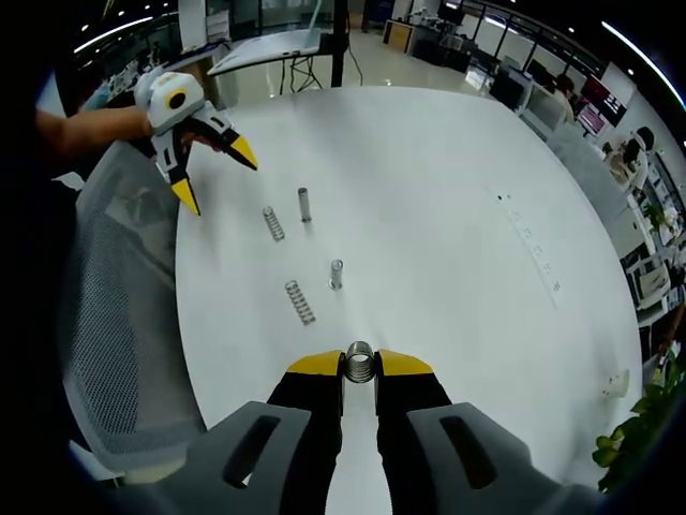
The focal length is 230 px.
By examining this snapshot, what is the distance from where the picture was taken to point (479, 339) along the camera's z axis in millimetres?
254

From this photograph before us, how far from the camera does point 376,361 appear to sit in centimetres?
10.9

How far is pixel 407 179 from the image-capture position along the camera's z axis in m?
0.370

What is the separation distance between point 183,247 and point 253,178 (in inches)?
6.32

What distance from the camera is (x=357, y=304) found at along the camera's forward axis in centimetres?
26.5

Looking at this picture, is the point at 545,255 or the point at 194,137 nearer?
the point at 194,137

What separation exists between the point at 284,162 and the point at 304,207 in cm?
14.4

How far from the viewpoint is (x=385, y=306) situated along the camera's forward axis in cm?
26.6

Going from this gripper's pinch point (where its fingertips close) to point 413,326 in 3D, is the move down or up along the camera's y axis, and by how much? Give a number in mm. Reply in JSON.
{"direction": "down", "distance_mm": 25}

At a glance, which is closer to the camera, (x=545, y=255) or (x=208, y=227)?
(x=208, y=227)

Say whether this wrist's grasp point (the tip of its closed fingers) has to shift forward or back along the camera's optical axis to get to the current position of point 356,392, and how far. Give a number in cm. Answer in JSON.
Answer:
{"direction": "forward", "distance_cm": 9.2}

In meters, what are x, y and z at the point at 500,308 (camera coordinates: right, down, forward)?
(0.218, 0.080, 0.276)

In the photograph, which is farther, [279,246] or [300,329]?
[279,246]

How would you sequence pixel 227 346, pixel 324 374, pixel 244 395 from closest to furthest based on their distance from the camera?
pixel 324 374 → pixel 244 395 → pixel 227 346

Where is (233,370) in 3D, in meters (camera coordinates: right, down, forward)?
(-0.136, 0.134, 0.212)

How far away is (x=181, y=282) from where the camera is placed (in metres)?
0.251

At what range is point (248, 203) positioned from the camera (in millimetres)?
318

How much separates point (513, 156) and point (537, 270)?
375mm

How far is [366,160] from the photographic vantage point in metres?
0.383

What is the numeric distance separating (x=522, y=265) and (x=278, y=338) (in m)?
0.397

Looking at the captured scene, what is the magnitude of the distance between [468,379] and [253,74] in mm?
3306

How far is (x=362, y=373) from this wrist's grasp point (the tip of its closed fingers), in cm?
1.5

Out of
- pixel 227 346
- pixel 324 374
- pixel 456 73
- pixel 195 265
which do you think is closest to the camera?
pixel 324 374

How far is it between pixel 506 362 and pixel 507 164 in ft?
1.556

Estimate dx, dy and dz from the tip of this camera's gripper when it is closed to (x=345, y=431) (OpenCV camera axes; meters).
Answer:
(-0.010, 0.133, 0.068)

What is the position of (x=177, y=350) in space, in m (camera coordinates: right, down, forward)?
(-0.260, 0.144, 0.244)

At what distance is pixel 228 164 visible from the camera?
356mm
